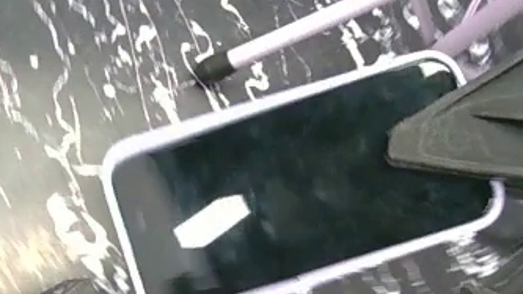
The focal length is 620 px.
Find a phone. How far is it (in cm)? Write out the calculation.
Location: (250, 203)
Edge pixels: (271, 95), (332, 279)
Apparent size = √((332 - 271)² + (279 - 95)²) = 194 px
Physical size ≈ 7.6 cm
Distance = focal length × physical size / apparent size = 620 × 7.6 / 194 = 24.3 cm
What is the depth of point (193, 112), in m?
0.43
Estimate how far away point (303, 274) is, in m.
0.24
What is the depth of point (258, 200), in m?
0.24
